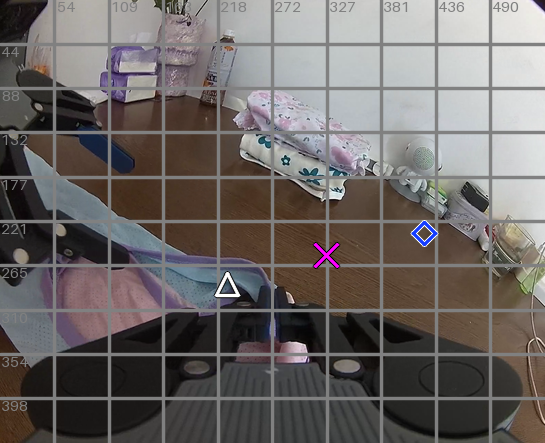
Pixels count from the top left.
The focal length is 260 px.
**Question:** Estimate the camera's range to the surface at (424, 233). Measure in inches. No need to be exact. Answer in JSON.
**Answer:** {"answer_in": 15}

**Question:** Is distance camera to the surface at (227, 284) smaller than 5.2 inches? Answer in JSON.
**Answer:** {"answer": false}

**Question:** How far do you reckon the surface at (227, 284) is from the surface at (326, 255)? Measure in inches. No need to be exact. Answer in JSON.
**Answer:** {"answer_in": 5}

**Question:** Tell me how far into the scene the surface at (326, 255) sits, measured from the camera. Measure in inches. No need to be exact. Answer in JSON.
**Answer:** {"answer_in": 10}

